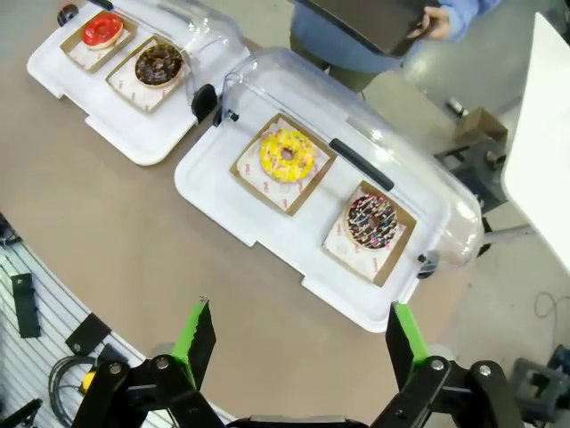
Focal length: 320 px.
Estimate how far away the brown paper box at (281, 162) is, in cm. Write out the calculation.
Physical size ≈ 13.6 cm
Edges: (252, 139), (313, 188)
Size in the image = √((313 - 252)² + (188 - 139)²) = 78 px
Distance = focal length × physical size / size in the image = 320 × 13.6 / 78 = 55.8 cm
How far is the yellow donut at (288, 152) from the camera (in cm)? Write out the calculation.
Physical size ≈ 9.2 cm
Edges: (260, 156), (314, 156)
Size in the image = 314 - 260 = 54 px
Distance = focal length × physical size / size in the image = 320 × 9.2 / 54 = 54.5 cm
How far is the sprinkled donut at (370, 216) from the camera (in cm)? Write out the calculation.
Physical size ≈ 9.4 cm
Edges: (371, 194), (371, 249)
Size in the image = 249 - 194 = 55 px
Distance = focal length × physical size / size in the image = 320 × 9.4 / 55 = 54.7 cm
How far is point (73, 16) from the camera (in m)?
0.51
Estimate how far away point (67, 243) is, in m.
0.48
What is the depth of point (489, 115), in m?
1.59
